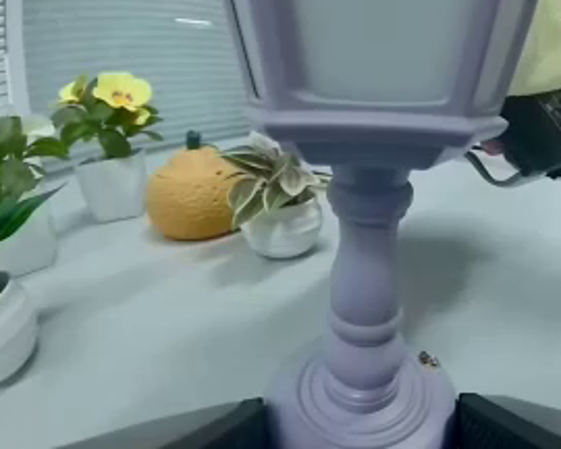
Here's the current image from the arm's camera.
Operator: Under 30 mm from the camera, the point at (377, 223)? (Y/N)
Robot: N
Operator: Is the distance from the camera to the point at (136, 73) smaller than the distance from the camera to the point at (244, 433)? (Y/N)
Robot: N
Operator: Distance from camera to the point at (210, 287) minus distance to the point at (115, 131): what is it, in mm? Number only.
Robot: -102
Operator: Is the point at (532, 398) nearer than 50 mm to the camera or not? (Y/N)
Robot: N
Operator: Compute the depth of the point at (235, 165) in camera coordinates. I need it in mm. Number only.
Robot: 224
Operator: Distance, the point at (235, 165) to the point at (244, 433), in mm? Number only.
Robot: 177
